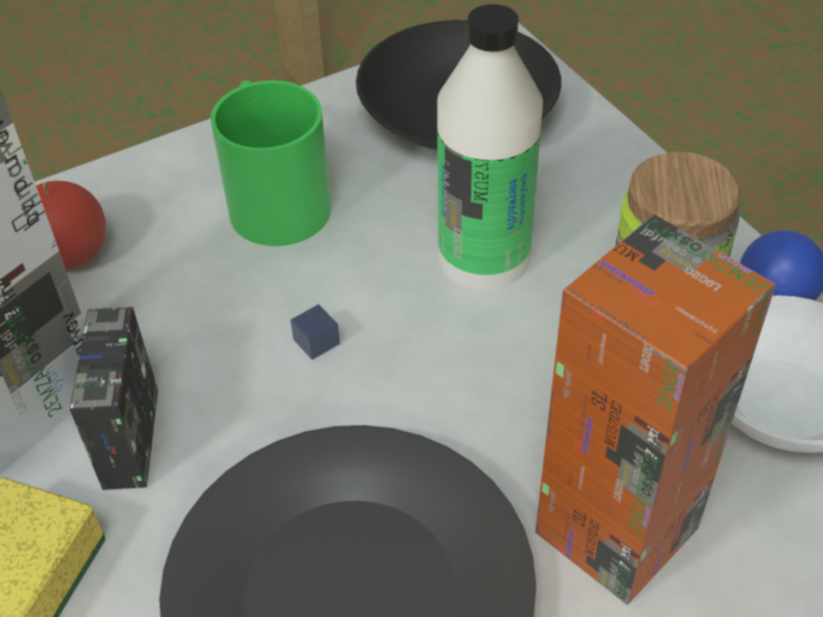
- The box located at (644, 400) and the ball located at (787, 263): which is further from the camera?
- The ball, by depth.
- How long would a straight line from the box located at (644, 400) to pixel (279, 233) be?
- I'd say 14.9 in.
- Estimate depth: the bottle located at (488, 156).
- About 27.6 in.
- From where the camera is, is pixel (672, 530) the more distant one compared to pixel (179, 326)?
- No
